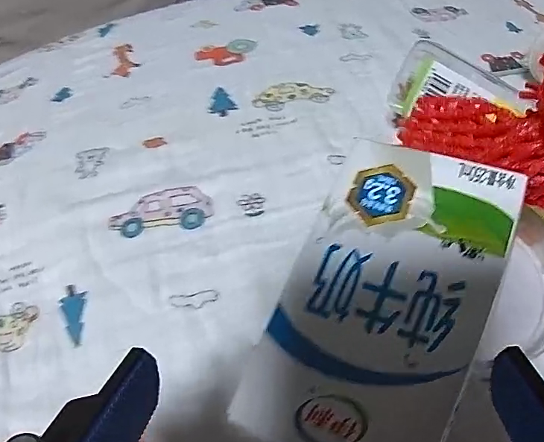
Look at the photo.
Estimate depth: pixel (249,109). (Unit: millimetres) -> Approximately 281mm.
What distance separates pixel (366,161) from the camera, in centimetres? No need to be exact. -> Approximately 15cm.
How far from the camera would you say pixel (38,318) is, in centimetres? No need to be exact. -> Approximately 20cm.
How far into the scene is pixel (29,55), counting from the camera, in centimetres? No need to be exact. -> Approximately 37cm.
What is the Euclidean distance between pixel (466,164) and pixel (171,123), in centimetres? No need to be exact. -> Approximately 19cm.
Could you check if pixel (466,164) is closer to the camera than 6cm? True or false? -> False.
